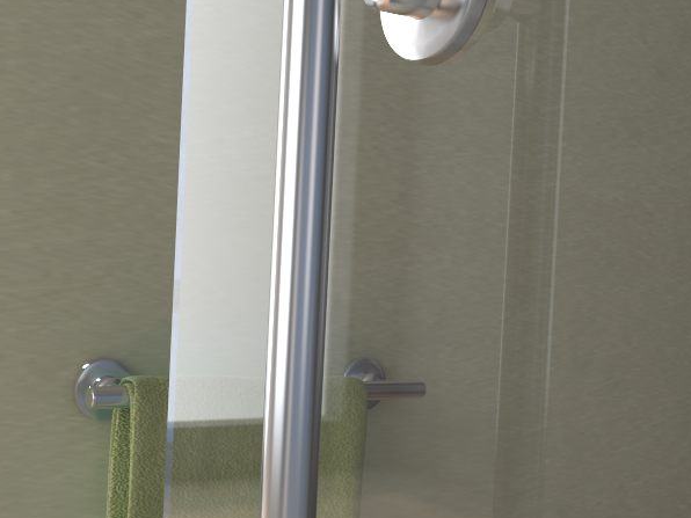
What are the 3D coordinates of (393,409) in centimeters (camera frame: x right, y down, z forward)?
(1, 5, 32)

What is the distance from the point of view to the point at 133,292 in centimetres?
77

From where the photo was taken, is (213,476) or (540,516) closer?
(540,516)

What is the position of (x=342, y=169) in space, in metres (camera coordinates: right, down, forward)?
(0.00, -0.03, 0.34)

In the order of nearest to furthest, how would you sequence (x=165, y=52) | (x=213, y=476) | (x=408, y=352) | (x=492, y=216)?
(x=492, y=216) → (x=408, y=352) → (x=213, y=476) → (x=165, y=52)

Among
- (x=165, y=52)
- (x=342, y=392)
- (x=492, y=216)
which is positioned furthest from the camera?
(x=165, y=52)

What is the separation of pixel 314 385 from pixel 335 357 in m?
0.07

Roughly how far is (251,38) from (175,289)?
116 millimetres

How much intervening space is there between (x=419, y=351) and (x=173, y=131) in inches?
20.4

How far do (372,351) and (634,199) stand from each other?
0.11m

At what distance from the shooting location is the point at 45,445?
732mm

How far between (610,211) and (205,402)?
0.72 feet

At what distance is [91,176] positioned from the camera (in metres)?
0.75

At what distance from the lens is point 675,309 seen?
23 cm

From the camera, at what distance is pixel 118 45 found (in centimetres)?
76

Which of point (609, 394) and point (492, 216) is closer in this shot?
point (609, 394)

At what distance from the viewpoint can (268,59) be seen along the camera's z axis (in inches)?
15.3

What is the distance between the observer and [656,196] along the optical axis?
0.78 feet

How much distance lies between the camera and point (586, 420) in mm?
251

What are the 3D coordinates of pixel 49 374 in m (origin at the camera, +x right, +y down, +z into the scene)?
(-0.21, 0.08, 0.73)

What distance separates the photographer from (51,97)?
732 mm

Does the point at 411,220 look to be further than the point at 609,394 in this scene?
Yes

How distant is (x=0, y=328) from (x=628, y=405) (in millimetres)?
563
